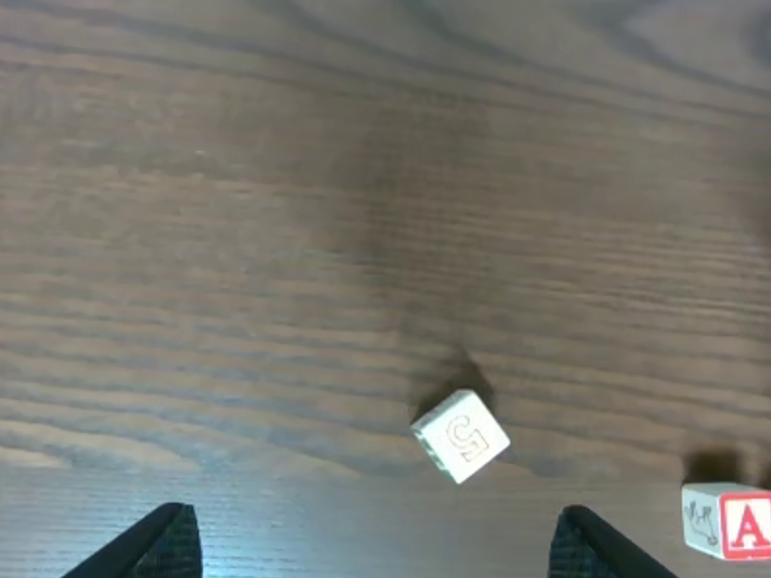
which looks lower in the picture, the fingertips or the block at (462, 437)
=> the fingertips
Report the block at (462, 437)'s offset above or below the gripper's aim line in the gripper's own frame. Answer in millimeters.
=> down 100 mm
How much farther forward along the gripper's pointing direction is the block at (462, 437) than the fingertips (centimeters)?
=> 15.6 cm
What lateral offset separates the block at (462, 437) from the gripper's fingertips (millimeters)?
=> right 42 mm
